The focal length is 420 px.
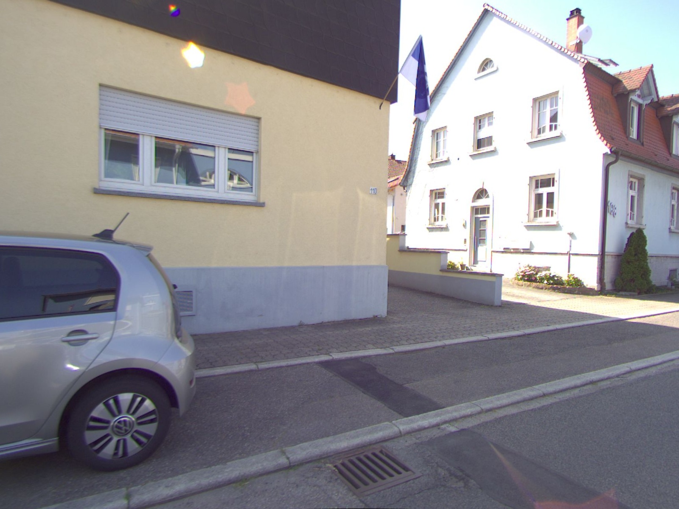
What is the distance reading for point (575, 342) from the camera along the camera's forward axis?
21.8 ft

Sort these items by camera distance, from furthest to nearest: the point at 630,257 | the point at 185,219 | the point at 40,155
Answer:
the point at 630,257
the point at 185,219
the point at 40,155

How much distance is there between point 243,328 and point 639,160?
15.1 m

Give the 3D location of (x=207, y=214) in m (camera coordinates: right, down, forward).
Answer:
(-1.98, -0.57, 6.44)

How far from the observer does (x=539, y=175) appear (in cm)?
1527

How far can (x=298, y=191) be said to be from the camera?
7266mm

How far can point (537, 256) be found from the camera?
15.1m

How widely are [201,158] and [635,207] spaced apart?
15242mm

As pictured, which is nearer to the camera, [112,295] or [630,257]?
[112,295]

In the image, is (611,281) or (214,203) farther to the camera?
(611,281)

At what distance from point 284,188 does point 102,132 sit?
2.69m

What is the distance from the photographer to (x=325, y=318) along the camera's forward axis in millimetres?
7591

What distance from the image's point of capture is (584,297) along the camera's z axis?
11.9m

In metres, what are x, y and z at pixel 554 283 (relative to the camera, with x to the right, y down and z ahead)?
(7.14, 0.91, 13.46)

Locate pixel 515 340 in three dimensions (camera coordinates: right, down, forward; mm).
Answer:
(2891, 1351, 6681)

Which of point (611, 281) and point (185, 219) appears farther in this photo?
point (611, 281)

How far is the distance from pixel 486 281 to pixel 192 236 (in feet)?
23.9

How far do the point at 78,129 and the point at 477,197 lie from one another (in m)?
15.5

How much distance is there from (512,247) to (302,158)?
11.5 metres

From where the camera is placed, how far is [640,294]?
42.9 ft

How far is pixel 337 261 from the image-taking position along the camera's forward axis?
7.76 m

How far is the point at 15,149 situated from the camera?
5.19 m

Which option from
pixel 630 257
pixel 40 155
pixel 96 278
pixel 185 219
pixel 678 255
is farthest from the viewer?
pixel 678 255
